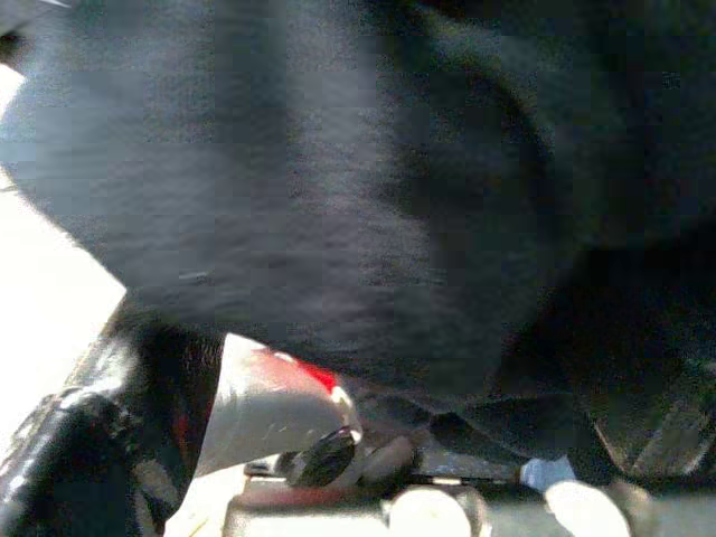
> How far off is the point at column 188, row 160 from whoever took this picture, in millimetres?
52
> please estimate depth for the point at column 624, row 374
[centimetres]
6.7
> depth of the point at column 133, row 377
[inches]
2.4
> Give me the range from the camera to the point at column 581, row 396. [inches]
2.9
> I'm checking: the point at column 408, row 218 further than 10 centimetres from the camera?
No
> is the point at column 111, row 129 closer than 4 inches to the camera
Yes
